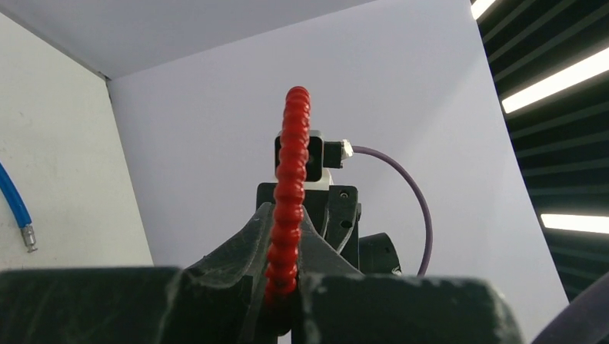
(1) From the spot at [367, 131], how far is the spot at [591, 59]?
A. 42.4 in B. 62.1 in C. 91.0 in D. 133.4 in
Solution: B. 62.1 in
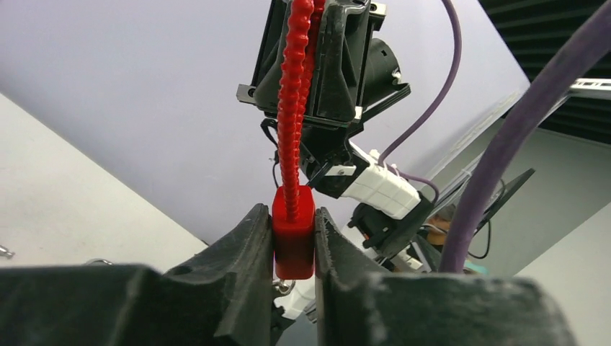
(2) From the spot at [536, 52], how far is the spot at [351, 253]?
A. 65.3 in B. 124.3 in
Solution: B. 124.3 in
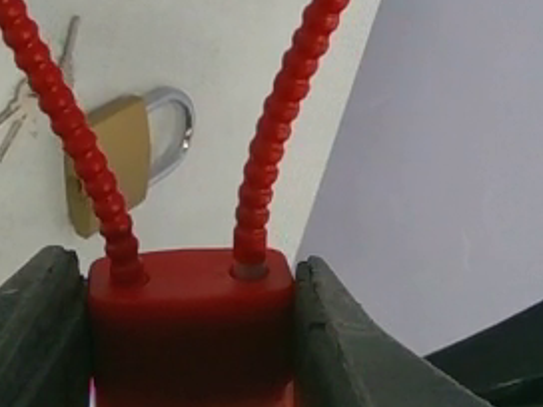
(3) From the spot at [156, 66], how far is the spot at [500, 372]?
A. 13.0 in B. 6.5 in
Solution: A. 13.0 in
